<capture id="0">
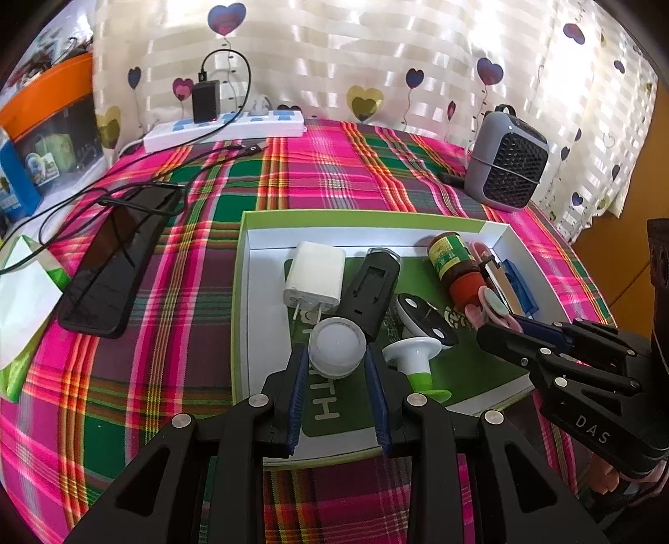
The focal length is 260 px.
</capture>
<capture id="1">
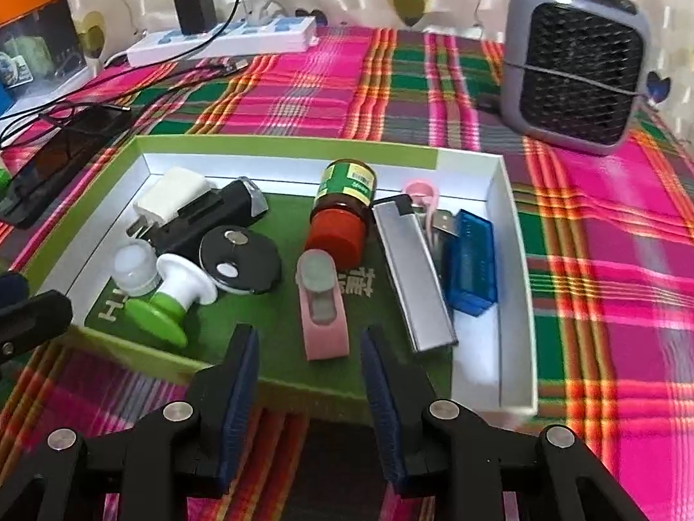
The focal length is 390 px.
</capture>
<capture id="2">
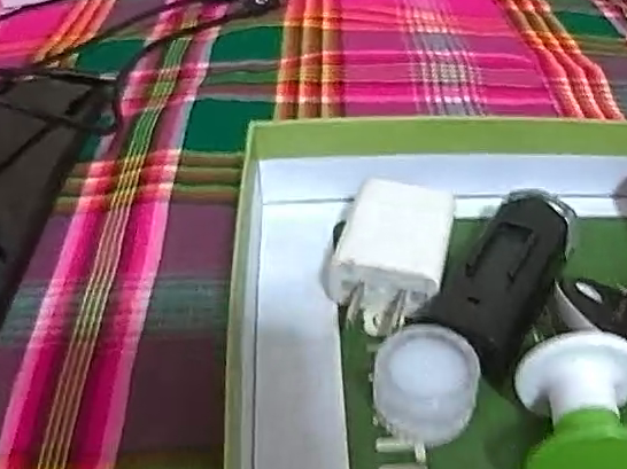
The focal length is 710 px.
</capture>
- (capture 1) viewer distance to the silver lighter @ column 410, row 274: 17.0cm
